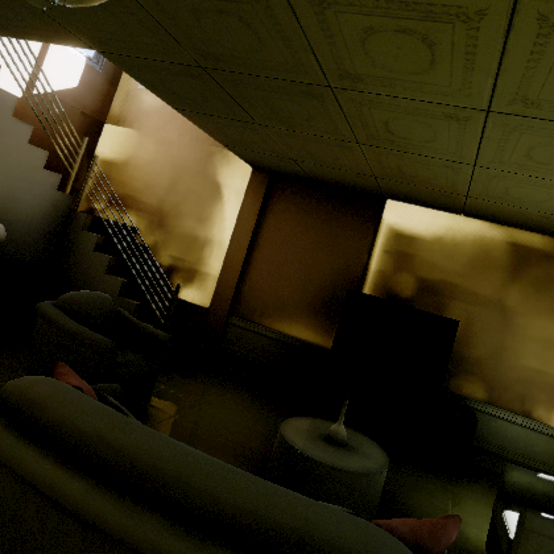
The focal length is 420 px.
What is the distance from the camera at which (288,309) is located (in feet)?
19.0

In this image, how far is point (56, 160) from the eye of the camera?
6684 millimetres

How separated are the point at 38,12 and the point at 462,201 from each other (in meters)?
4.05

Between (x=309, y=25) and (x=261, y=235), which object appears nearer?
(x=309, y=25)

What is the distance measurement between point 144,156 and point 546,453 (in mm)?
6790

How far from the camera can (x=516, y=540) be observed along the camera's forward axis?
236 cm

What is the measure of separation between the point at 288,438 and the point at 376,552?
80.3 inches

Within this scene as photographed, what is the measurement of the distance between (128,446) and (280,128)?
3042mm

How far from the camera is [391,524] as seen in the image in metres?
1.52

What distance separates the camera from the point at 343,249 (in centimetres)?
557

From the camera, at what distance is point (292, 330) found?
5.76 meters

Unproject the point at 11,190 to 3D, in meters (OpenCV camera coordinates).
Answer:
(-3.02, -1.04, 5.21)

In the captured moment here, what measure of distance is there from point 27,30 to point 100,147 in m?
3.88

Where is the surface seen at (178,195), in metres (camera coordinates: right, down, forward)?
(-1.47, -1.27, 6.57)

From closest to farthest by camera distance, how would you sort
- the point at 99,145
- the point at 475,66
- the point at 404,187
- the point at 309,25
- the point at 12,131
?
the point at 475,66, the point at 309,25, the point at 404,187, the point at 12,131, the point at 99,145

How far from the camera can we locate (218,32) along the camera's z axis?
7.90 ft

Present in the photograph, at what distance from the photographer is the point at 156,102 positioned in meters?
6.87

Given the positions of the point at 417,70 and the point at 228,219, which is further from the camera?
the point at 228,219

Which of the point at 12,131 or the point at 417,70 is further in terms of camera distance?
the point at 12,131

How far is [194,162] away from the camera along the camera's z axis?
6518 mm

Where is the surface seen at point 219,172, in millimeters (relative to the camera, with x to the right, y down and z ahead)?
(-834, -1601, 6348)

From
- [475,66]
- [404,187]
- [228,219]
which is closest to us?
[475,66]

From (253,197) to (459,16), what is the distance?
460 cm
